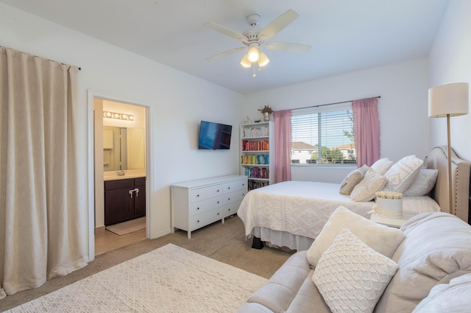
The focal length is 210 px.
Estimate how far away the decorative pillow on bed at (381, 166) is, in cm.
273.0
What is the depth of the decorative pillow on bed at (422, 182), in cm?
224.8
